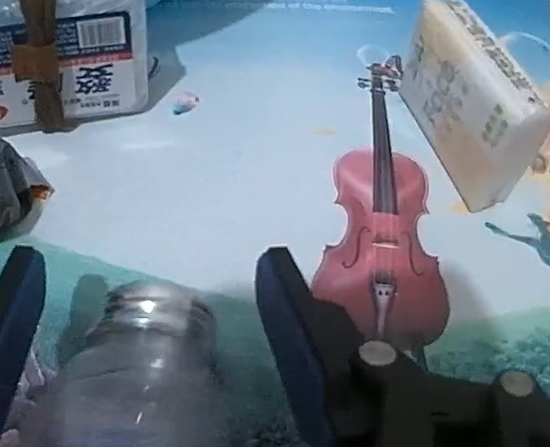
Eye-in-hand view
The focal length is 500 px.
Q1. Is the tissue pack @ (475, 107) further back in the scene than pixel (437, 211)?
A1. Nope.

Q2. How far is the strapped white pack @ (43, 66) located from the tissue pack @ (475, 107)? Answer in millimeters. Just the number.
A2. 144

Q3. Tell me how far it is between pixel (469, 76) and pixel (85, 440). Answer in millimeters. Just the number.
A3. 148

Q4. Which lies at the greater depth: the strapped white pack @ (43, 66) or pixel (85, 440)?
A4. strapped white pack @ (43, 66)

